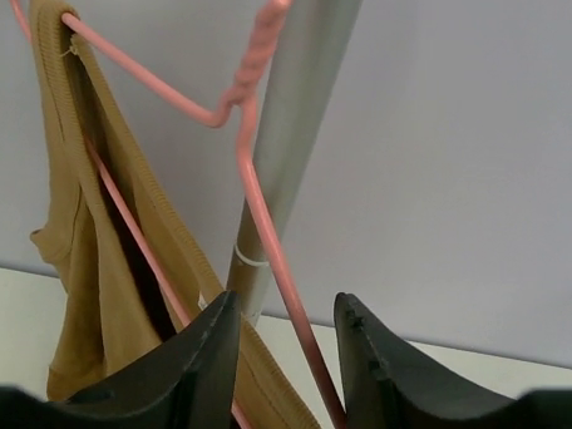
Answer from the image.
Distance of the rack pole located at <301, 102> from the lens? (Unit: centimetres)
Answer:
Relative to the camera, the rack pole located at <301, 102> sits at a depth of 15.2 centimetres.
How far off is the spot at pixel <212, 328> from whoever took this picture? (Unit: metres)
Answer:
The spot at pixel <212, 328> has a depth from the camera of 0.112 metres.
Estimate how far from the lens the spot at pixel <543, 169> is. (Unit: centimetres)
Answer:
From the lens, the spot at pixel <543, 169> is about 35.2 centimetres away.
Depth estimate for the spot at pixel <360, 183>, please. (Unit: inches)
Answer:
In camera coordinates, the spot at pixel <360, 183> has a depth of 14.9 inches.
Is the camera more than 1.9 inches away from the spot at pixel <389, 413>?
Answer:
Yes.
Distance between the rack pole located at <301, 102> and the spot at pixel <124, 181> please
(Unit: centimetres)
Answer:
The rack pole located at <301, 102> and the spot at pixel <124, 181> are 11.3 centimetres apart.
